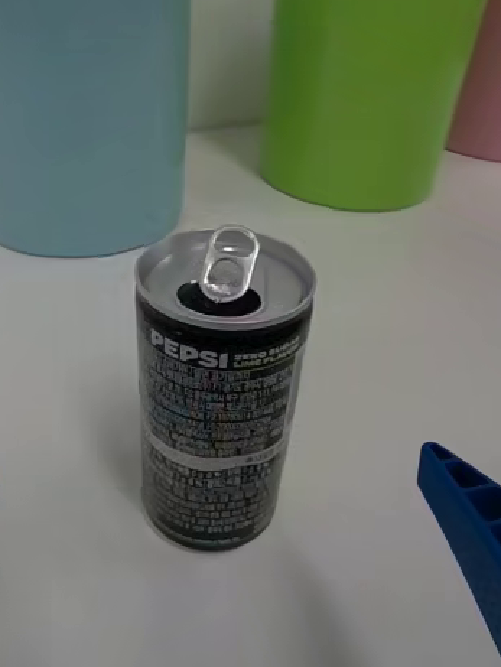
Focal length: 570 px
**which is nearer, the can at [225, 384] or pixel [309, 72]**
The can at [225, 384].

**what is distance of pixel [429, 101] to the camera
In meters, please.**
0.410 m.

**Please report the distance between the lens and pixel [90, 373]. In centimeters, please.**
27.1 cm.

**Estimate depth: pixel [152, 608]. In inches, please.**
7.1 in.

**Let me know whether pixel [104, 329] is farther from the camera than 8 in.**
Yes.

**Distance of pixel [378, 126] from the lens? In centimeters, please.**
41.2 cm.

